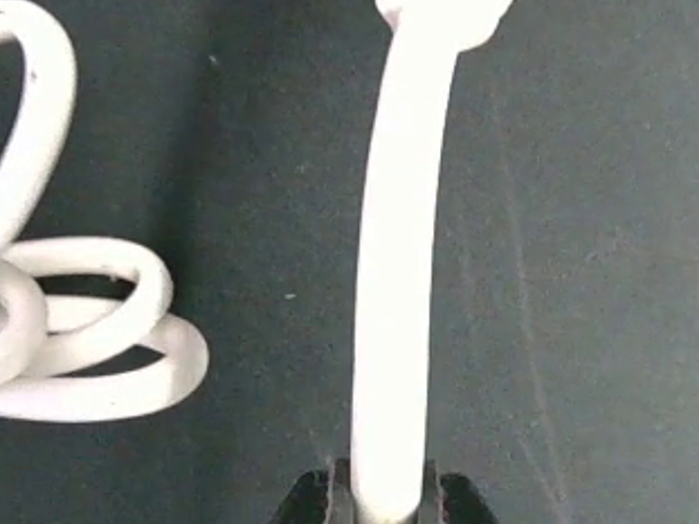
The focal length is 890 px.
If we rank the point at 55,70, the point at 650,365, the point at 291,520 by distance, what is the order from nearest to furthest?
the point at 291,520 < the point at 55,70 < the point at 650,365

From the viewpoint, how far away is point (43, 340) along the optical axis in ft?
0.51

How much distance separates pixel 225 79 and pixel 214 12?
0.53 inches

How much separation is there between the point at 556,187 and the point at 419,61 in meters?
0.08

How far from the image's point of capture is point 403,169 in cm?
8.7

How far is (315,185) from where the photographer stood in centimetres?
17.1

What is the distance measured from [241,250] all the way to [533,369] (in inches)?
2.39

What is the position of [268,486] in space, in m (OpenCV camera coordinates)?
(-0.016, 0.044, 0.176)

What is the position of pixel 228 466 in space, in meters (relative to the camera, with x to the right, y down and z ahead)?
(-0.024, 0.040, 0.177)

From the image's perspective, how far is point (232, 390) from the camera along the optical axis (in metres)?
0.18

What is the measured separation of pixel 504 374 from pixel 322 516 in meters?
0.09

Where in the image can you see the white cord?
(396, 255)

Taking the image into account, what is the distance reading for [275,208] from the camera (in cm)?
17.3

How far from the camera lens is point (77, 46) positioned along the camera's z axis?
0.18 metres

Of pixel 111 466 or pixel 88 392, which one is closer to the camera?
pixel 88 392

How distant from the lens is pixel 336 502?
0.287ft

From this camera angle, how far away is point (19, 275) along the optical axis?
6.28 inches

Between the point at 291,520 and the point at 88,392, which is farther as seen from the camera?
the point at 88,392
